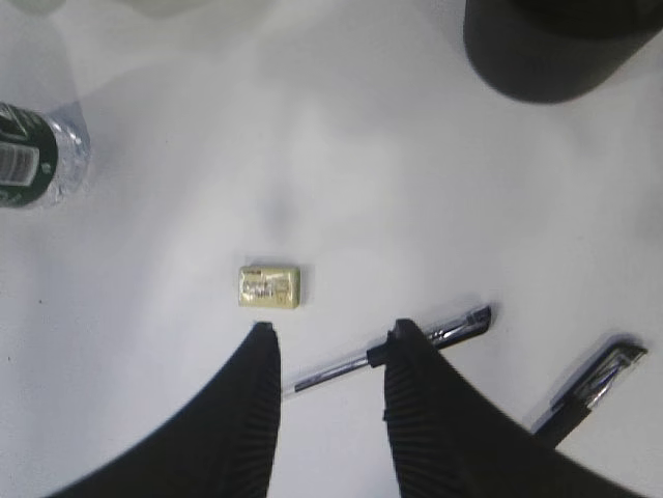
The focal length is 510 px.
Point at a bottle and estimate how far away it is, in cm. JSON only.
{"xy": [32, 156], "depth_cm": 25.9}
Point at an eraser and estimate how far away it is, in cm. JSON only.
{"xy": [269, 286], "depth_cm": 28.7}
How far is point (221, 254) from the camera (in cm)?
29.9
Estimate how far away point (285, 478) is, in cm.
29.6
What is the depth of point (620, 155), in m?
0.25
